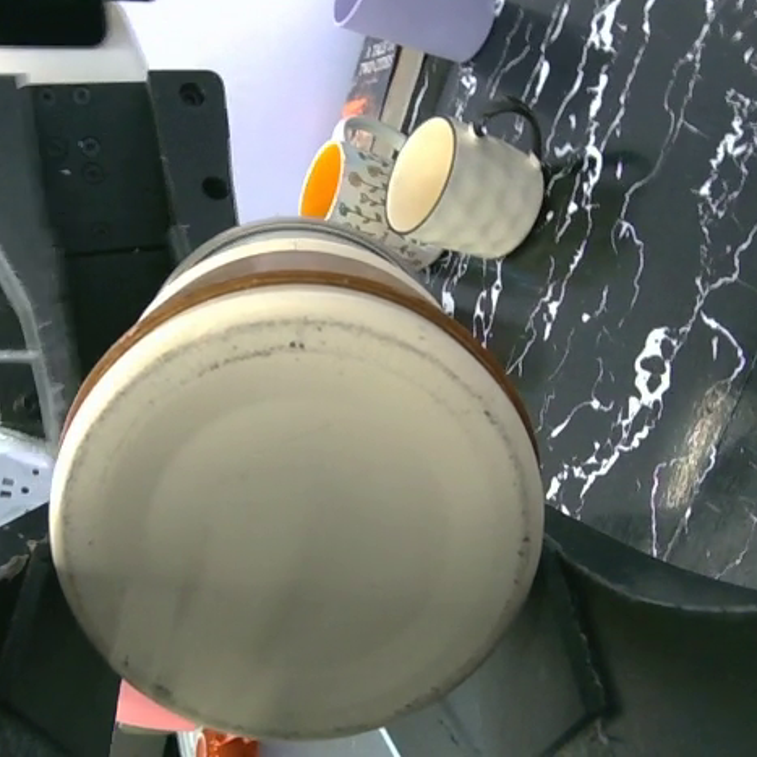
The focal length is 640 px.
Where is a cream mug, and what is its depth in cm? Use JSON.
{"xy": [466, 190], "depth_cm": 43.0}
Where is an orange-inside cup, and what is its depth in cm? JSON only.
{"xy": [321, 185], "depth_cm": 56.8}
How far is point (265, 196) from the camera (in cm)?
82.9
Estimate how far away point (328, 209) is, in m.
0.56
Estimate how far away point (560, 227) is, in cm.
44.1
